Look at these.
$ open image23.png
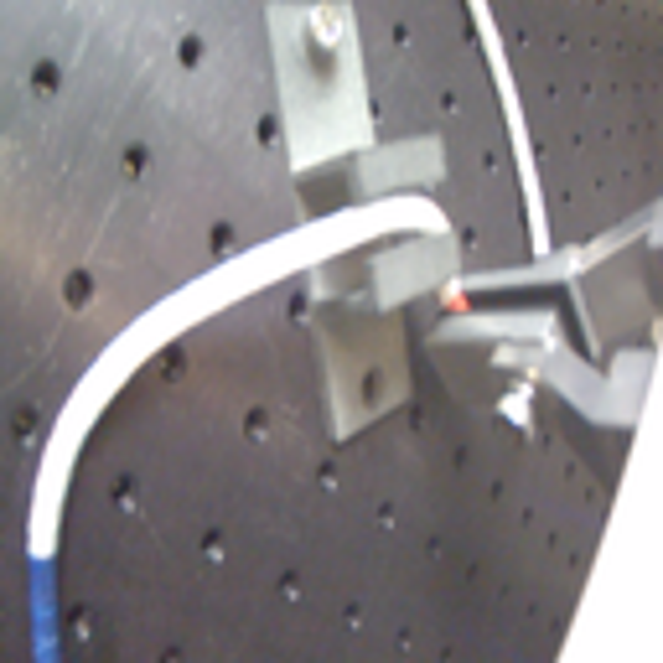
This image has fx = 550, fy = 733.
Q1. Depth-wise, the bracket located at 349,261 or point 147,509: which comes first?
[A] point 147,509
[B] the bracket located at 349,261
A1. A

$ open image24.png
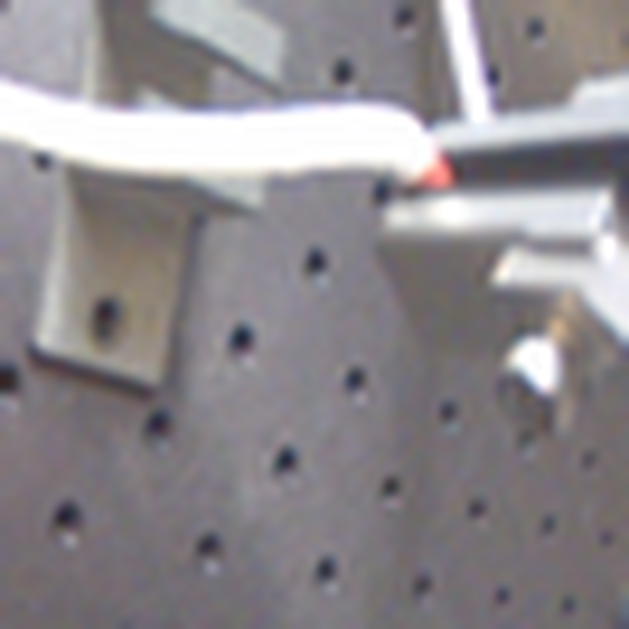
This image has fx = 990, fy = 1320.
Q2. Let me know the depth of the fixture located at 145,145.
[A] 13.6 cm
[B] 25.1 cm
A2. A

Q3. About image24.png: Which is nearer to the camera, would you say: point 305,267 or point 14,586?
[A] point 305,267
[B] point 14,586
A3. B

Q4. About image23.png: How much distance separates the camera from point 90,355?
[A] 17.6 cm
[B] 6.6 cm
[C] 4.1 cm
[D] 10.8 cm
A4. D

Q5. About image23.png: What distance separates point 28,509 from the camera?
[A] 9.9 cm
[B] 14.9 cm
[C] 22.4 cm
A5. A

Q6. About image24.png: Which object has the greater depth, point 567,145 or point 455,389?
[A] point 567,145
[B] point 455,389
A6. B

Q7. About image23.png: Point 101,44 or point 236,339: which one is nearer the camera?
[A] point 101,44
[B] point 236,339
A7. A

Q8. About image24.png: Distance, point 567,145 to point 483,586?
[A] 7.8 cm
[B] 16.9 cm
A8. B

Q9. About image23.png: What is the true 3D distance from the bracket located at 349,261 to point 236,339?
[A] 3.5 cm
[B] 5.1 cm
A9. A

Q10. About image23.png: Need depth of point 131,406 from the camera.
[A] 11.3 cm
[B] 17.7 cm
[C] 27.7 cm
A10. A

